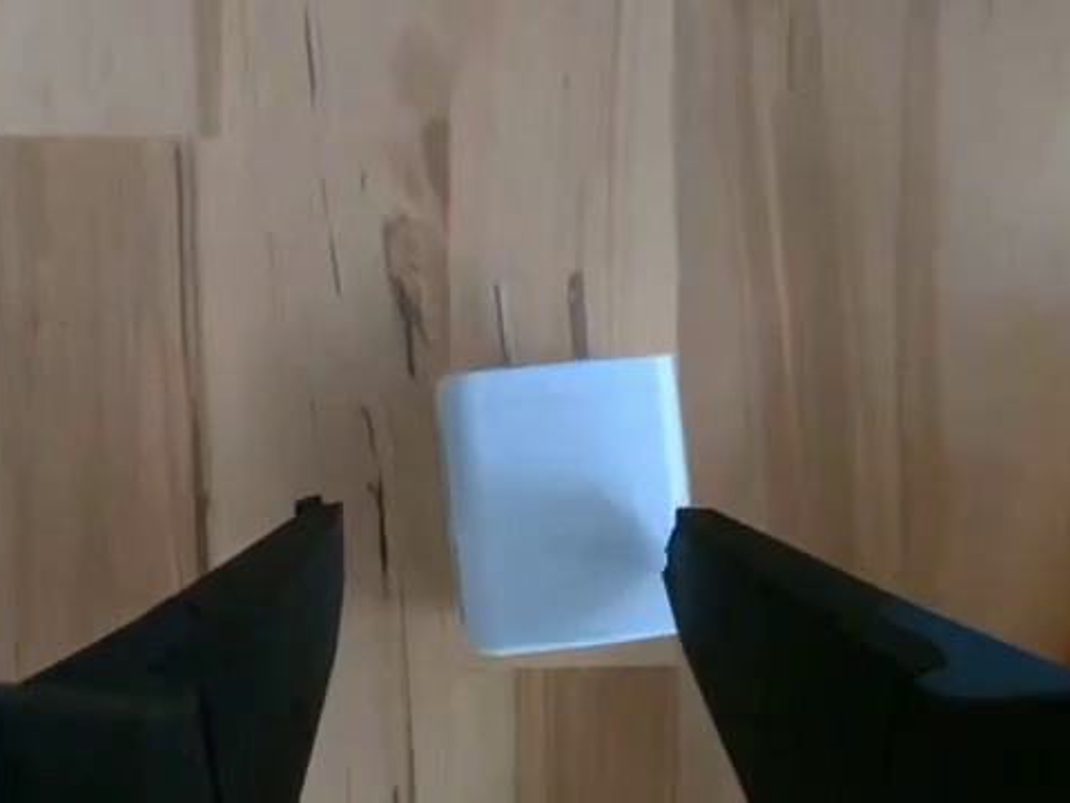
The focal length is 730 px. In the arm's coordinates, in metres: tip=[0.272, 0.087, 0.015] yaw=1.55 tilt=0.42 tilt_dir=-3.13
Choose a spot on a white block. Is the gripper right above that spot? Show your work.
White block: pixel (569, 502)
Spot straight below the gripper: (515, 525)
Error right in the image ≈ 0.008 m
Error up in the image ≈ 0.003 m
Image right, in the arm's axes = (cos(yaw), sin(yaw)) = (cos(1.55), sin(1.55)) = (0.021, 1.000)
Image up, in the arm's axes = (-sin(yaw), cos(yaw)) = (-1.000, 0.021)
Move = error right × image right + error up × image up = 0.008 × (0.021, 1.000) + 0.003 × (-1.000, 0.021) = (-0.003, 0.008) m
New position = tip + move = (0.272, 0.087) + (-0.003, 0.008) = (0.269, 0.095) m
Distance to move = √((-0.003)² + 0.008²) = 0.009 m
Lined up (within 0.02 m)? 0.009 < 0.02, so yes
